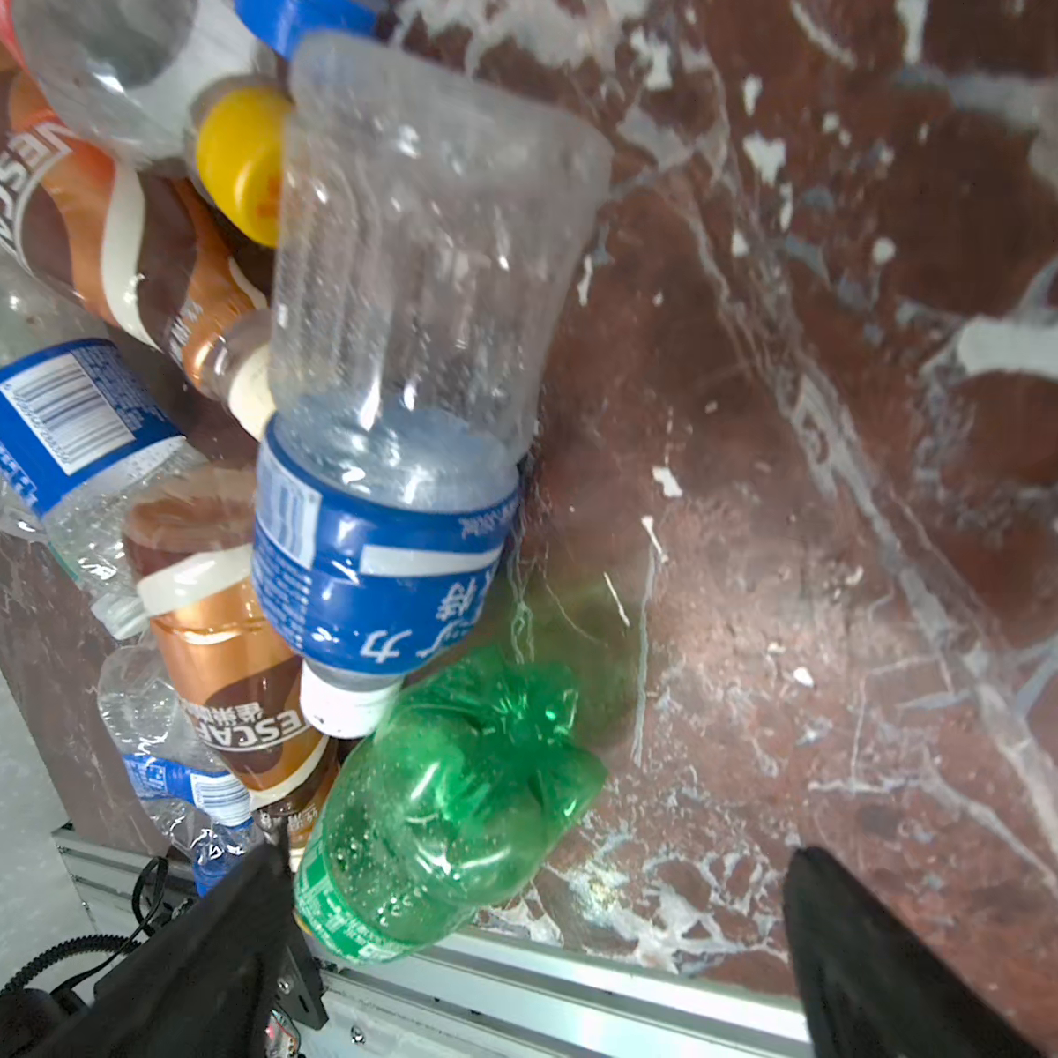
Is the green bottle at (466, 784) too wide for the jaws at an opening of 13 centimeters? No.
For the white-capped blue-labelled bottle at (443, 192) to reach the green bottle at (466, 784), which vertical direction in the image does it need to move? down
